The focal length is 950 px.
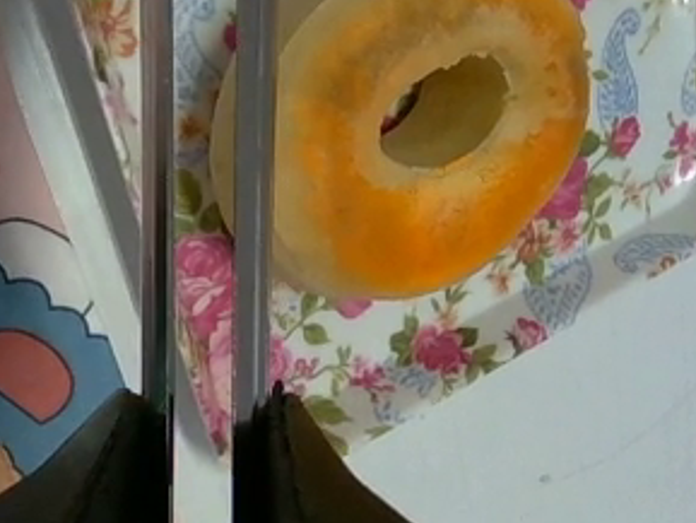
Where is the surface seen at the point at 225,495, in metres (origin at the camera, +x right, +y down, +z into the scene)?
(-0.034, 0.065, 0.259)

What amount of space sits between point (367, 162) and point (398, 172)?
11 mm

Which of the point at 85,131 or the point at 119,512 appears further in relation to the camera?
the point at 85,131

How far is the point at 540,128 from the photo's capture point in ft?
0.769

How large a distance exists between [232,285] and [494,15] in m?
0.090

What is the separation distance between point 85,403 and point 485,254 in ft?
0.341

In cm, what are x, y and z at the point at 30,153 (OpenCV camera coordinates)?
(-7.0, -2.4, 20.2)

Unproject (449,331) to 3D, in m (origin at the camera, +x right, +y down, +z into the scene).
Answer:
(0.030, 0.021, 0.289)

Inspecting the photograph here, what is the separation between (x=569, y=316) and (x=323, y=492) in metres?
0.212

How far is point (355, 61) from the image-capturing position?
19.9cm

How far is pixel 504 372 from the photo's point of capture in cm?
31.3

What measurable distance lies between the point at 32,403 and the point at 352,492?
13.9 centimetres

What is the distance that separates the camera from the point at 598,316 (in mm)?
332

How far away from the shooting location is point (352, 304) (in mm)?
266

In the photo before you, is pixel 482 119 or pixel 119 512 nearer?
pixel 119 512

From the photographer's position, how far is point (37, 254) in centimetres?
20.9

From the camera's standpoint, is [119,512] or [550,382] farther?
[550,382]

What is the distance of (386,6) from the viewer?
0.201m

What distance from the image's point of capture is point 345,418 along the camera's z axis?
10.43 inches

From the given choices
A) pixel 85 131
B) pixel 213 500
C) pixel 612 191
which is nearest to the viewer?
pixel 85 131

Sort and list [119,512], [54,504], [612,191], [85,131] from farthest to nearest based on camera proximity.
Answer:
[612,191], [85,131], [119,512], [54,504]

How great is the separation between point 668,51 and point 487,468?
0.480 ft

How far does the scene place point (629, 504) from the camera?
0.376 m
